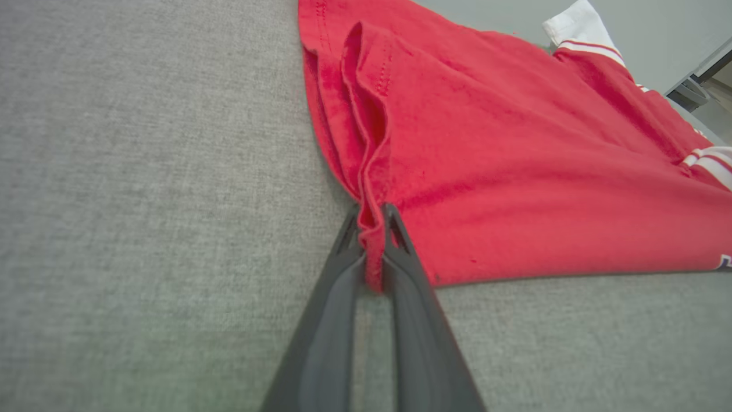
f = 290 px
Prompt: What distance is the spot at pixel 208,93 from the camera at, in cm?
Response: It's about 12.0 centimetres away.

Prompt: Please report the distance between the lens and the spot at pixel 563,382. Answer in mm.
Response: Close to 105 millimetres.

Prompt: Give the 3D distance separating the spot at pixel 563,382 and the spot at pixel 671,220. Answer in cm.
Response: I get 16.1 centimetres.

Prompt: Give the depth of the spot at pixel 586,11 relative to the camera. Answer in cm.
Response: Roughly 31.3 centimetres.

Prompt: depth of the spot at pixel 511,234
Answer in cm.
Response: 13.3 centimetres, roughly.

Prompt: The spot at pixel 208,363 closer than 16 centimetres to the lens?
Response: Yes

